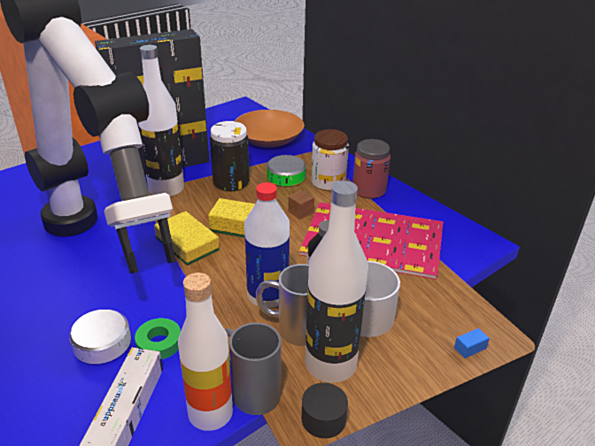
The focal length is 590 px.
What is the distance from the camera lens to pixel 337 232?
708 millimetres

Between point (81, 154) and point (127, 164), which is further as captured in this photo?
point (81, 154)

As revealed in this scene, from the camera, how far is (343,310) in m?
0.751

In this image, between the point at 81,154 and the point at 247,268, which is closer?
the point at 247,268

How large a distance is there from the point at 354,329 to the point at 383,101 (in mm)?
902

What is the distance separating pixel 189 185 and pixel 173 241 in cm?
24.1

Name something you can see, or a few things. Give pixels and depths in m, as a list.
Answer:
- bottle (159, 131): 1.129 m
- sponge (189, 238): 1.047 m
- can (100, 336): 0.845 m

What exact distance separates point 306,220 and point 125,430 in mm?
554

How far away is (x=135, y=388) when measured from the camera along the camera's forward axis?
0.767m

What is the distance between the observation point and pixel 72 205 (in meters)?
1.085

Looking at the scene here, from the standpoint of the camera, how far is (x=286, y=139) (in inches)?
53.24

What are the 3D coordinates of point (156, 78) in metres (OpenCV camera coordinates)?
(-0.264, -0.271, 1.092)

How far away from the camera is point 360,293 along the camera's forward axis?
0.751m

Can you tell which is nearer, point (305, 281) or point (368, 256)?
point (305, 281)

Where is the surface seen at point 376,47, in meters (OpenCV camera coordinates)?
(0.201, -0.445, 1.495)

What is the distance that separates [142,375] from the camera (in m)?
0.785

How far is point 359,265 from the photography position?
0.729 m

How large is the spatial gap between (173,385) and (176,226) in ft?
1.123
